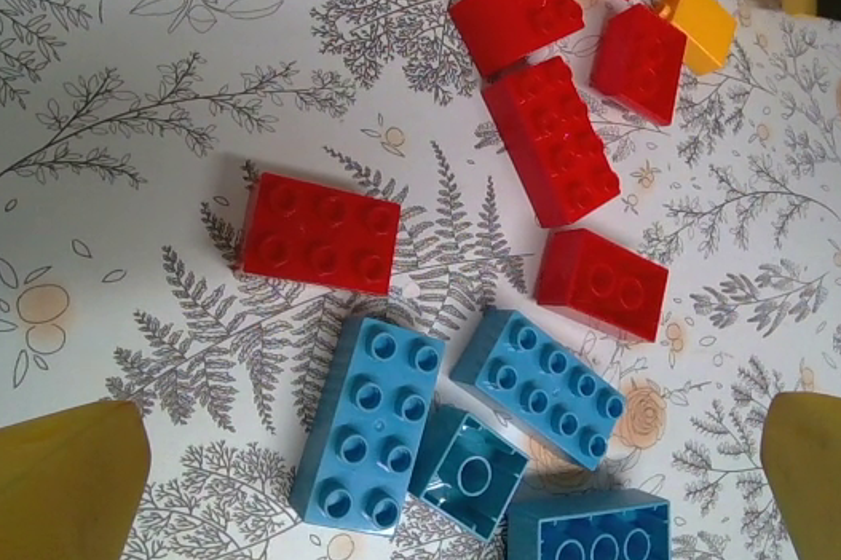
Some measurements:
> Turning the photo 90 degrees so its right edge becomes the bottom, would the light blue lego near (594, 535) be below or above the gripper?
below
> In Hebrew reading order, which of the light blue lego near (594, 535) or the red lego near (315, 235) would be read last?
the red lego
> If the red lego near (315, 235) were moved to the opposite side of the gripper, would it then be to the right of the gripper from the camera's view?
yes
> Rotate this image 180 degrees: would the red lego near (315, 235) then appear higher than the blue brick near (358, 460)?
no
